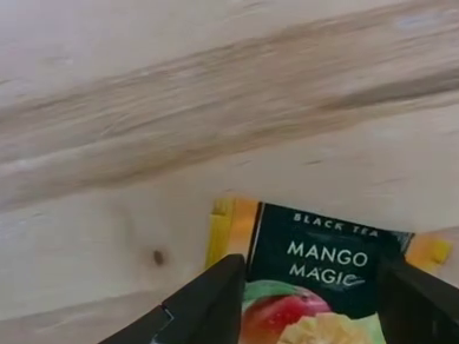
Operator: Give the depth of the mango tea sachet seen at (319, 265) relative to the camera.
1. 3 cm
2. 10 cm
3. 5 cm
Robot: 2. 10 cm
